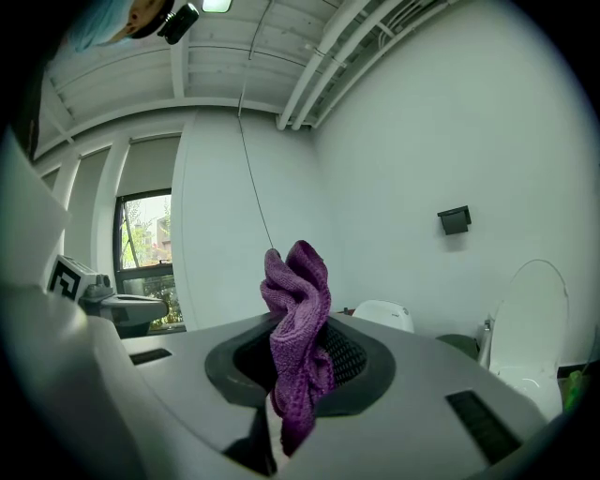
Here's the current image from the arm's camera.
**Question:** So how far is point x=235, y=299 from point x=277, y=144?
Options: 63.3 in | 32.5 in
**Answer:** 63.3 in

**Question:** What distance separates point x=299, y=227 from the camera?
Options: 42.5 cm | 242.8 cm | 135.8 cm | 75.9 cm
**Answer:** 135.8 cm

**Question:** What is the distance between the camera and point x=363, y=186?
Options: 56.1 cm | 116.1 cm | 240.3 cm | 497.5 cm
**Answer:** 116.1 cm

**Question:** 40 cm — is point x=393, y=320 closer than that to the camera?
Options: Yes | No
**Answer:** No

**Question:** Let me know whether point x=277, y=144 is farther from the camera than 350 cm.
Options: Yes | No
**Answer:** No

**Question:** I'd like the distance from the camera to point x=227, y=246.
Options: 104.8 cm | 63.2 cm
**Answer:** 104.8 cm

